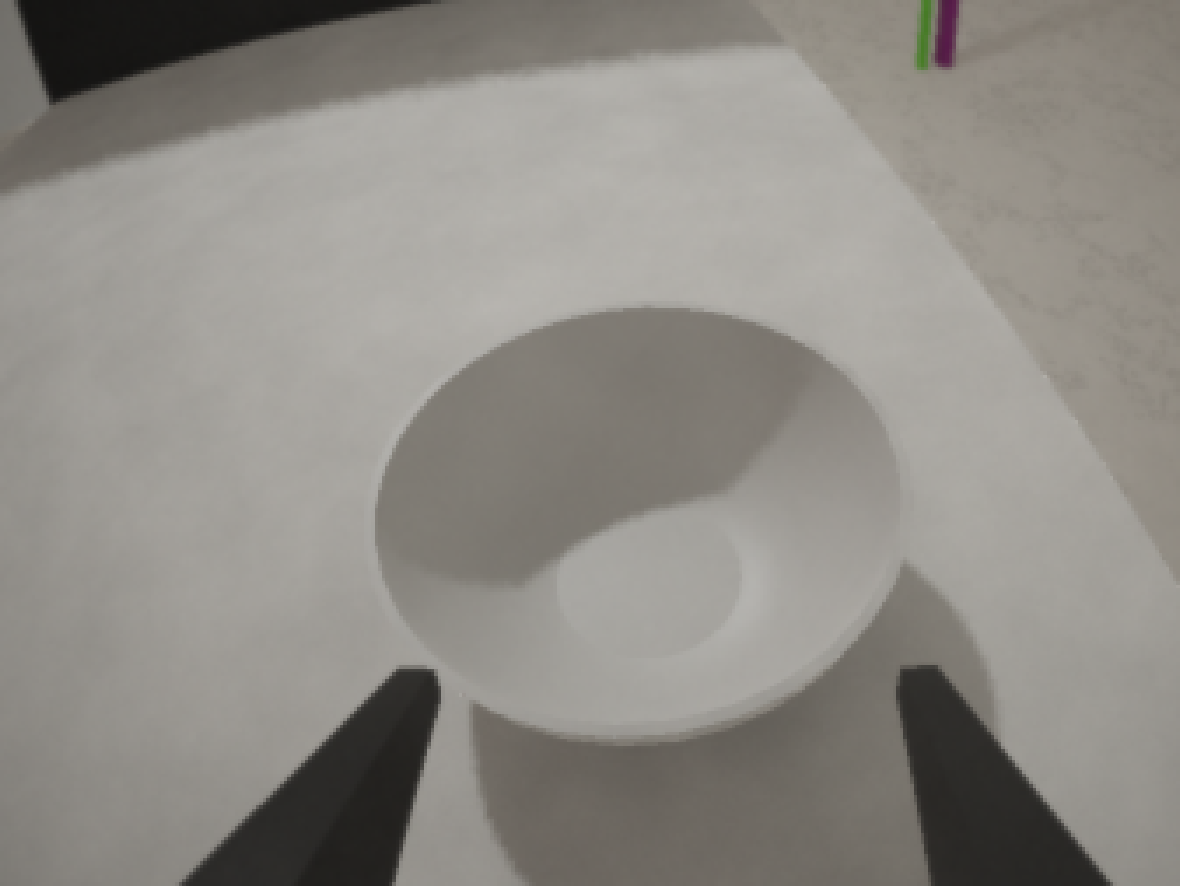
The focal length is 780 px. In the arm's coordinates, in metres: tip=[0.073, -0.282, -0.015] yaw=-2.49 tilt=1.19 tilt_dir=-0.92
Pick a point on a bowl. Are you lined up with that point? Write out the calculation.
Bowl: at (639, 520)
Where the gripper would land if lowered vertically: (689, 821)
Error right in the picture ≈ -0.016 m
Error up in the picture ≈ 0.094 m
Picture right, in the arm's axes = (cos(yaw), sin(yaw)) = (cos(-2.49), sin(-2.49)) = (-0.795, -0.606)
Picture up, in the arm's axes = (-sin(yaw), cos(yaw)) = (0.606, -0.795)
Move = error right × picture right + error up × picture up = -0.016 × (-0.795, -0.606) + 0.094 × (0.606, -0.795) = (0.070, -0.065) m
New position = tip + move = (0.073, -0.282) + (0.070, -0.065) = (0.143, -0.347) m
Length of the move = √(0.070² + (-0.065)²) = 0.096 m
Lined up (within 0.02 m)? 0.096 ≥ 0.02, so no
